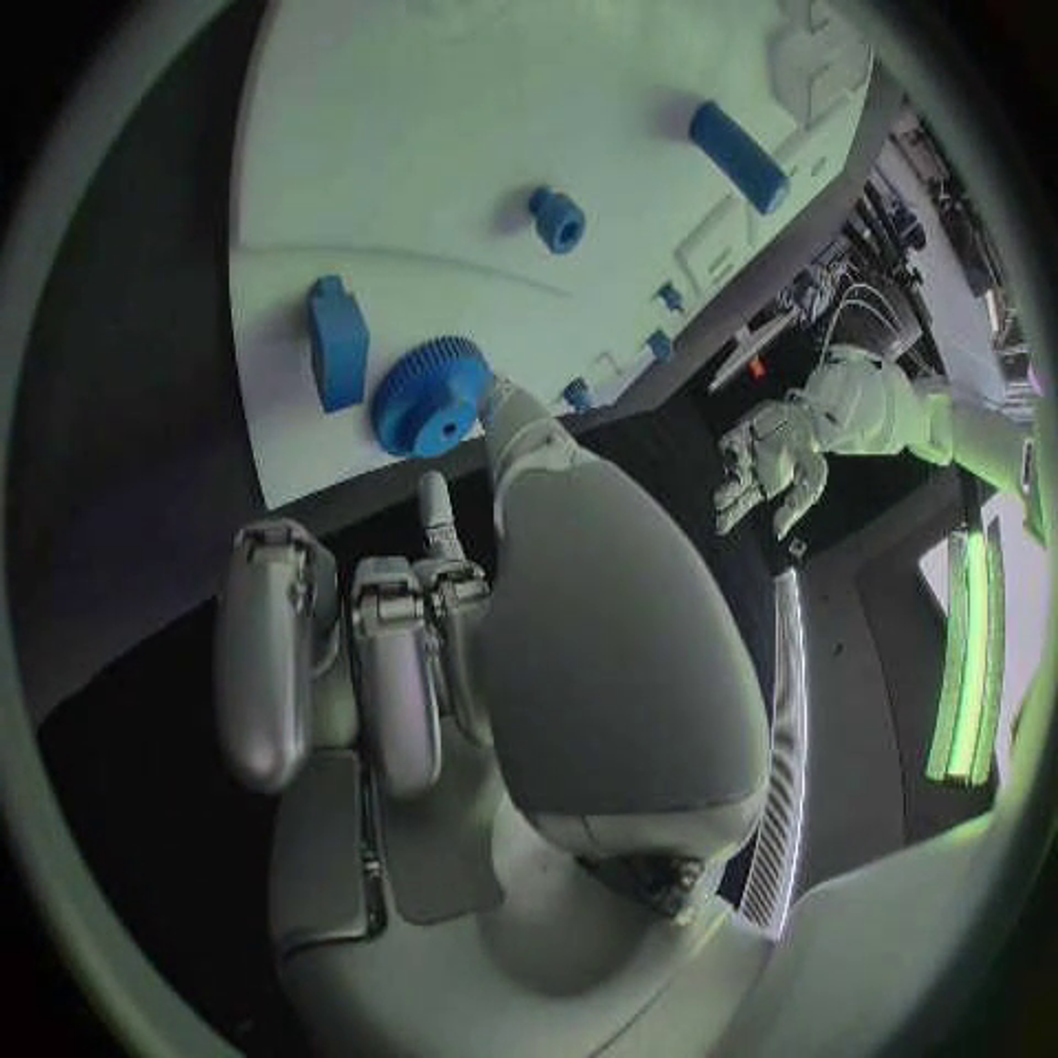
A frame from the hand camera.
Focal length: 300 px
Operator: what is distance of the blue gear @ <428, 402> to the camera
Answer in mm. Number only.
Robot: 116
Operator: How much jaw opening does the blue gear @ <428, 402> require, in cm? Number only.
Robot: 5.5
